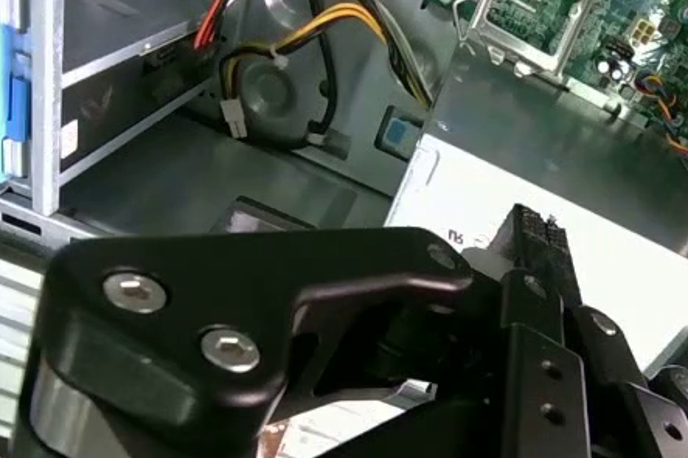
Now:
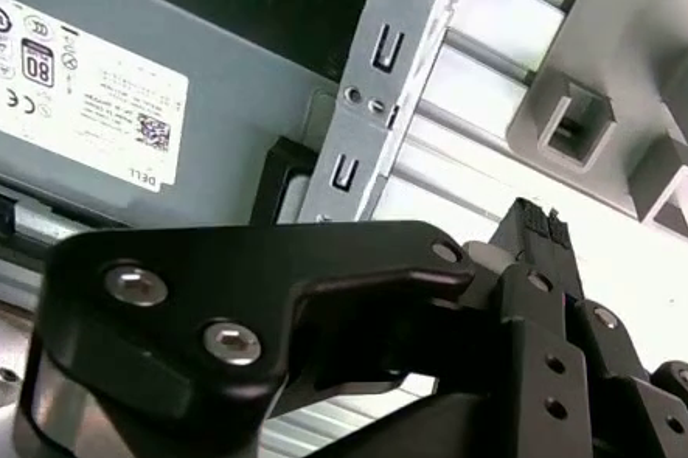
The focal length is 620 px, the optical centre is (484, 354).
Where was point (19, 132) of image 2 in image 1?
hidden
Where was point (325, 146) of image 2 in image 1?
out of view
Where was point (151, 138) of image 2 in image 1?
hidden
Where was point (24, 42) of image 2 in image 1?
hidden
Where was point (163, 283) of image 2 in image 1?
on the gripper
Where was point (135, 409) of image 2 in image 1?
on the gripper
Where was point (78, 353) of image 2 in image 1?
on the gripper
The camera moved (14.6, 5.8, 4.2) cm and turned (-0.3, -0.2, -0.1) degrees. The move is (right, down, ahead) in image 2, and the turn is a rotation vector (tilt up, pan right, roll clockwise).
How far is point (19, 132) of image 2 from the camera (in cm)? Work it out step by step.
Same point in image 1: hidden, so can't triangulate
Depth ≈ 19.3 cm
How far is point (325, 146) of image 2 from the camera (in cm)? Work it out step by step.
Same point in image 1: out of view, so can't triangulate
Depth ≈ 17.6 cm
